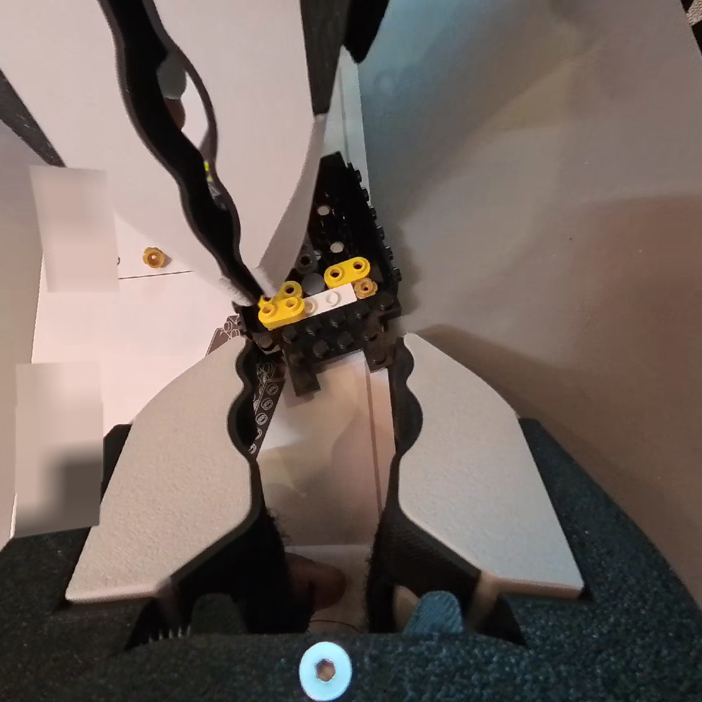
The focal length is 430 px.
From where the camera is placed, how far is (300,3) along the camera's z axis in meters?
0.08

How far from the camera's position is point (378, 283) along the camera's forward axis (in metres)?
0.15

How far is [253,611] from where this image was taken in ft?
0.40

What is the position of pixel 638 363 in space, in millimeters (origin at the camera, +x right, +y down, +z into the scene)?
(91, 5, 144)

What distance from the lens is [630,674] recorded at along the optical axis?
5.3 cm

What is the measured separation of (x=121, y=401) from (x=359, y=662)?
0.423 feet

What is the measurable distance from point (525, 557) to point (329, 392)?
86 millimetres

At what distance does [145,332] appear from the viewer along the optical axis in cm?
15.4

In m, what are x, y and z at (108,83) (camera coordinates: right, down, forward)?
(-0.048, -0.052, 0.085)

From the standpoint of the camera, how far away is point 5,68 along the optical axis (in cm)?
8.3

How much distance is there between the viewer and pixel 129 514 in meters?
0.07

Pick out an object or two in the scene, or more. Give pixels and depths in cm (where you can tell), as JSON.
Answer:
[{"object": "black brick assembly", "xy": [330, 334], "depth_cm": 14.2}, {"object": "white instruction sheet", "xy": [123, 328], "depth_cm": 15.5}, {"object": "loose gold round stud", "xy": [153, 256]}, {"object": "white plate", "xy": [332, 300], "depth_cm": 14.5}]

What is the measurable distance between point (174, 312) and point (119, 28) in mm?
91

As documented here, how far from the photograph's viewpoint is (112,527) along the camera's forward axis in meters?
0.07

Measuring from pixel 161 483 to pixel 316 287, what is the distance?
0.09 m
